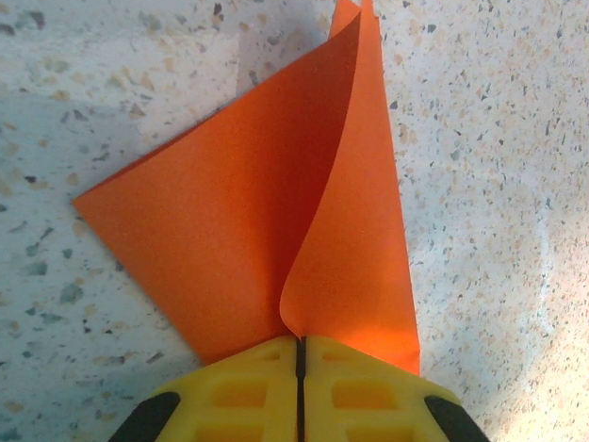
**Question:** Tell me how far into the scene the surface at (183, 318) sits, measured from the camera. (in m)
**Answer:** Approximately 0.075 metres

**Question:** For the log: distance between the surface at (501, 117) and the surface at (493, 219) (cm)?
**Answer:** Approximately 3.7 centimetres

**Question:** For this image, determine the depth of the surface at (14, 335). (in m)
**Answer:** Approximately 0.062 metres

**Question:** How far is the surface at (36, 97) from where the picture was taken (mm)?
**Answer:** Approximately 58 millimetres

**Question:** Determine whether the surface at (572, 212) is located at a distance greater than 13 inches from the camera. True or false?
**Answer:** False

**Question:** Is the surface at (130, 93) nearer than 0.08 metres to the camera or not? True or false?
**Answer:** True

